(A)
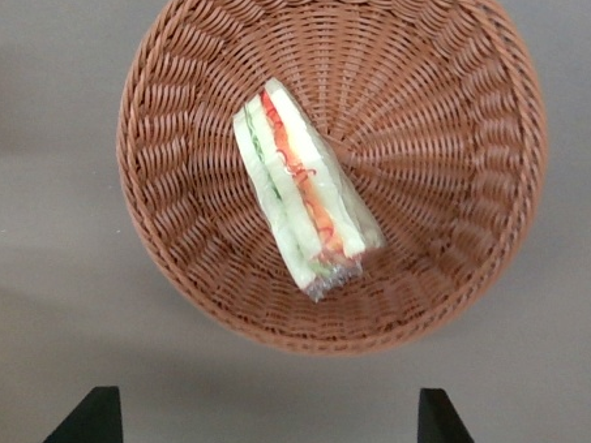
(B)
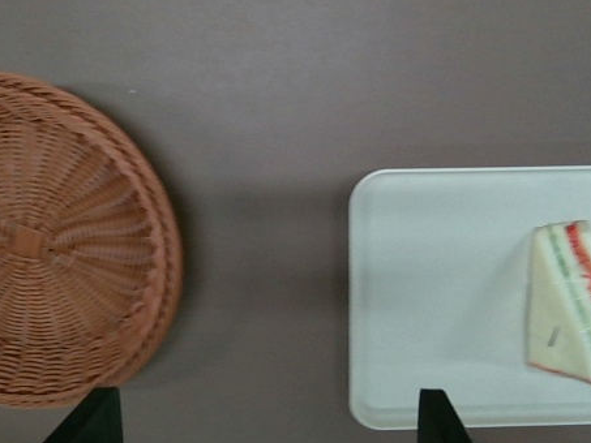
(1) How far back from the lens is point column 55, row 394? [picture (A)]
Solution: ~0.491 meters
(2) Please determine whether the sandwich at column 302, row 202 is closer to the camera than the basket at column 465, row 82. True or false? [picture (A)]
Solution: true
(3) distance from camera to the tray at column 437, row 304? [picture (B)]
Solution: ~0.484 meters
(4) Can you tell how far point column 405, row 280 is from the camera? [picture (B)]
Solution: ~0.480 meters
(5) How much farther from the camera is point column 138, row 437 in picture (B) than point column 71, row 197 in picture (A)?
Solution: 0.095 meters
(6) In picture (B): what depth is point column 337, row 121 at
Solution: ~0.450 meters
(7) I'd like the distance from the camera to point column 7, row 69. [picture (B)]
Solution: ~0.448 meters
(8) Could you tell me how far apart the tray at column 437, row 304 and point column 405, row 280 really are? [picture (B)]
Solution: ~0.041 meters
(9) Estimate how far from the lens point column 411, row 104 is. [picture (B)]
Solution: ~0.445 meters
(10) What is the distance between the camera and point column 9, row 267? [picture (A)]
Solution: ~0.457 meters
